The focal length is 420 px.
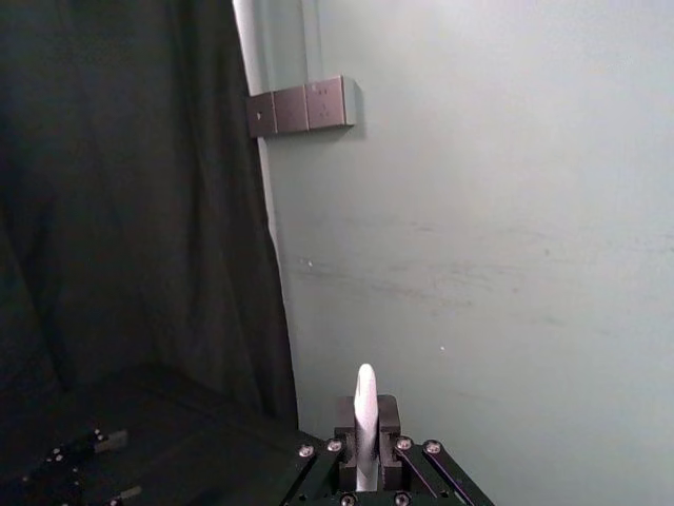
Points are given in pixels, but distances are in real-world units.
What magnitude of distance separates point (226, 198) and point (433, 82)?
1.657ft

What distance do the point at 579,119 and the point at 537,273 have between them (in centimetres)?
24.1

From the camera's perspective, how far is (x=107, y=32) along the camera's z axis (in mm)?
766

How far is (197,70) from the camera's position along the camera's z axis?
0.869 metres

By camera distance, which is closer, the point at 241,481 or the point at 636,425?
the point at 241,481

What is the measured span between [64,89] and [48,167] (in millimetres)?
143

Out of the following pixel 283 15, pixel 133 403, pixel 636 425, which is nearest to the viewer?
pixel 636 425

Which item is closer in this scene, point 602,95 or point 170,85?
point 602,95

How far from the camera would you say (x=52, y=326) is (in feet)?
2.601

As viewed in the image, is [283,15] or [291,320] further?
[291,320]

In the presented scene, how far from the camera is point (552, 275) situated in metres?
0.661

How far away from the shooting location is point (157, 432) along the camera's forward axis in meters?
0.683

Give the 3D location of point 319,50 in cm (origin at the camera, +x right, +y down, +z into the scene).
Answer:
(-3.3, -39.9, 81.0)

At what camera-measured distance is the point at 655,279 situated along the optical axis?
581 millimetres

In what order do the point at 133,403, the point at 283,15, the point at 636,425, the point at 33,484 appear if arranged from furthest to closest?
1. the point at 283,15
2. the point at 133,403
3. the point at 636,425
4. the point at 33,484

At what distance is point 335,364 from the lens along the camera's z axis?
0.994 meters

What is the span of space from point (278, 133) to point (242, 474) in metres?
0.640

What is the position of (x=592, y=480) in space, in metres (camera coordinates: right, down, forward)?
(0.436, 0.387, 0.701)

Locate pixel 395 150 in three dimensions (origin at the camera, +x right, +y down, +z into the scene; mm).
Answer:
(109, -192, 769)

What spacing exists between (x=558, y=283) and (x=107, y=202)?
83.6cm

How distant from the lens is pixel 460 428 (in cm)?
83.1

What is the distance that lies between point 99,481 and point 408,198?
2.185 feet

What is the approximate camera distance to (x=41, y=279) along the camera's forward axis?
76.7 centimetres
